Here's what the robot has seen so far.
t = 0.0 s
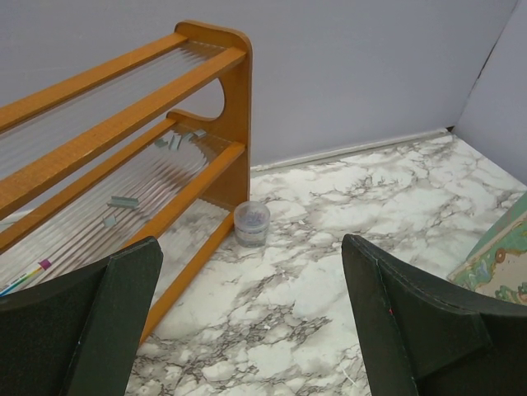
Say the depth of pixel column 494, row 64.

733 mm

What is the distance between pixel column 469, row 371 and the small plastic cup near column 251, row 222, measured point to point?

450 mm

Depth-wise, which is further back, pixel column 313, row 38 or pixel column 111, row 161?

pixel column 313, row 38

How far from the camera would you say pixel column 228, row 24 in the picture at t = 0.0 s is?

486 mm

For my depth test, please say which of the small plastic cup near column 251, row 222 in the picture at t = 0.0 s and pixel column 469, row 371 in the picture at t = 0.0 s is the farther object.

the small plastic cup near column 251, row 222 in the picture at t = 0.0 s

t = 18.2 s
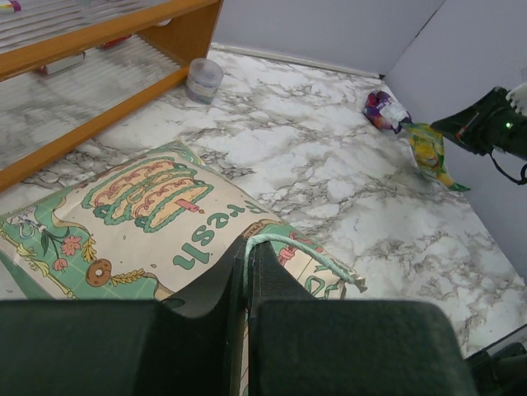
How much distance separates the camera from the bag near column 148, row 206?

232 mm

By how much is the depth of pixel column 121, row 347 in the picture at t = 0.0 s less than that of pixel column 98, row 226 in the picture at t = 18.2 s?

119 mm

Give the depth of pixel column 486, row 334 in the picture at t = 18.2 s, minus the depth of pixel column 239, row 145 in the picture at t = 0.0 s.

88 mm

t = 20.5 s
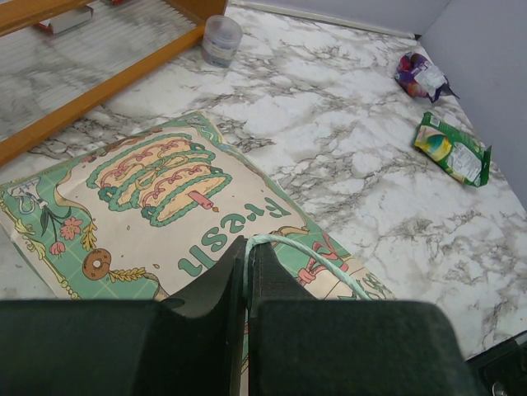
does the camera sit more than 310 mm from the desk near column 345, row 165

yes

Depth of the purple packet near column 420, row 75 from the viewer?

674 mm

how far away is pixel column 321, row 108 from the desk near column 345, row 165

121 mm

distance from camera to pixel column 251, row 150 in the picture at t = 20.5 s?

478 mm

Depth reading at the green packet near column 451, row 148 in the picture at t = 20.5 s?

629 mm

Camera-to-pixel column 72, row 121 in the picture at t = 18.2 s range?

449 mm

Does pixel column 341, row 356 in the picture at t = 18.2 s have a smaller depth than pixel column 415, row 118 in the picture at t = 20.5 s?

yes

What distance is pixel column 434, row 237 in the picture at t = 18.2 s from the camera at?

643 mm

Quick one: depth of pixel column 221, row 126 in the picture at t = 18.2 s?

567 mm

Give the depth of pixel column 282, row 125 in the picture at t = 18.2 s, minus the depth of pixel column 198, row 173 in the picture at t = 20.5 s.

403 mm

